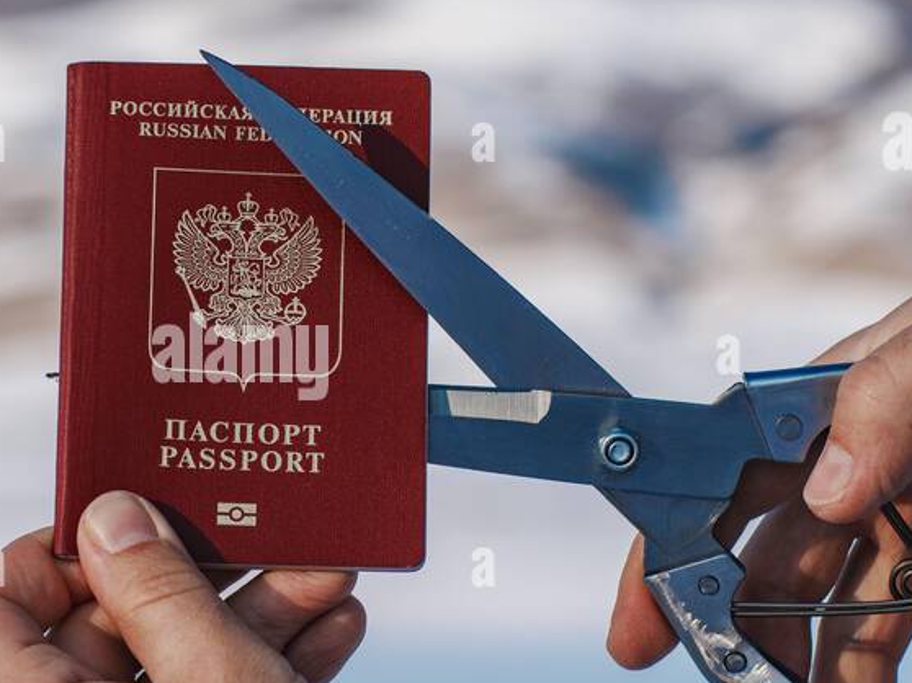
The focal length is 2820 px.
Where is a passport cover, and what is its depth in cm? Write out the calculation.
Location: (241, 321)
Endpoints: (190, 64), (296, 566)
Span in pixels = sqrt((296 - 190)^2 + (566 - 64)^2) = 513 px
True span: about 12.6 cm
Depth = focal length * true span / span in pixels = 2820 * 12.6 / 513 = 69.3 cm
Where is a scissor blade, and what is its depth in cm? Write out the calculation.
Location: (425, 254)
Endpoints: (205, 54), (616, 394)
Span in pixels = sqrt((616 - 205)^2 + (394 - 54)^2) = 533 px
True span: about 13.0 cm
Depth = focal length * true span / span in pixels = 2820 * 13.0 / 533 = 68.8 cm
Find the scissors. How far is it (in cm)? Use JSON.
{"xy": [698, 487], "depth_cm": 69.7}
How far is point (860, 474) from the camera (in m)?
0.694
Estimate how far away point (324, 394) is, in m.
0.692
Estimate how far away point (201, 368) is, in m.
0.691
